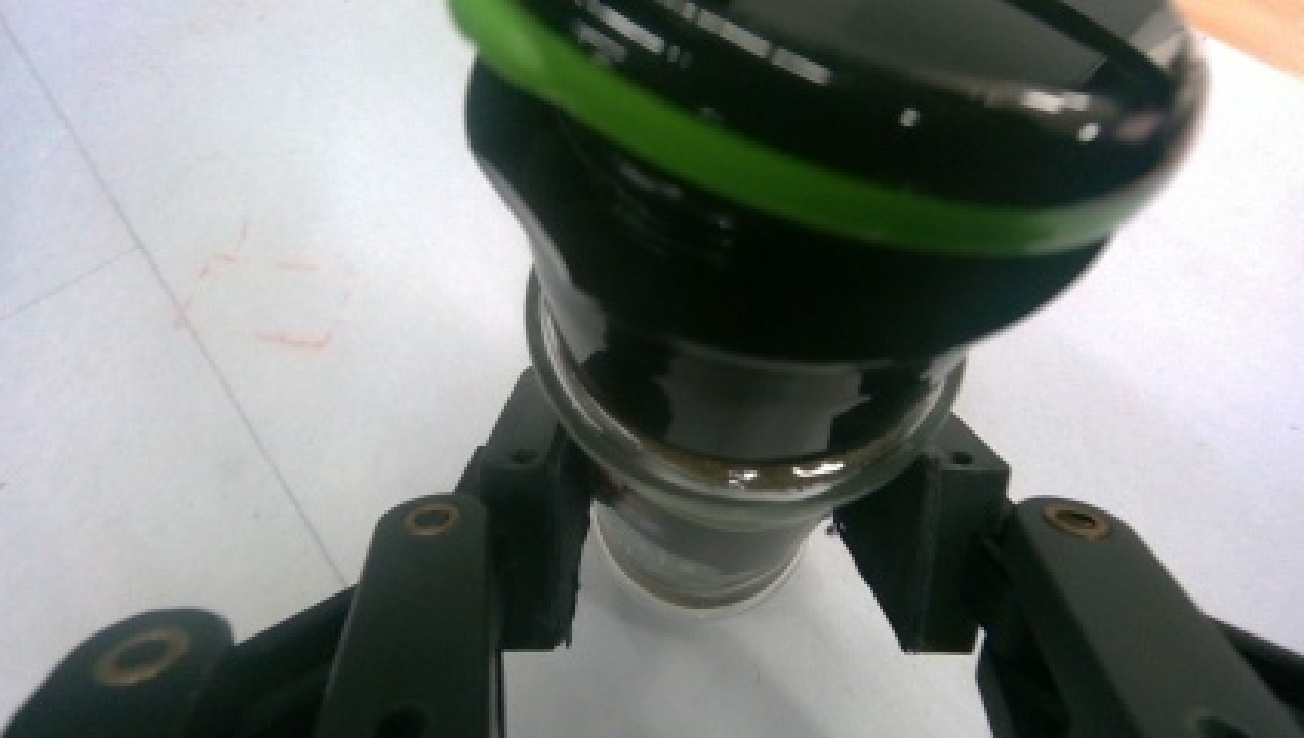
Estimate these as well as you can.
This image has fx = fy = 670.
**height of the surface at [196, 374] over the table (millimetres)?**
approximately 0 mm

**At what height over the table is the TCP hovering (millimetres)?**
approximately 42 mm

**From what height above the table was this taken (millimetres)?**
approximately 145 mm

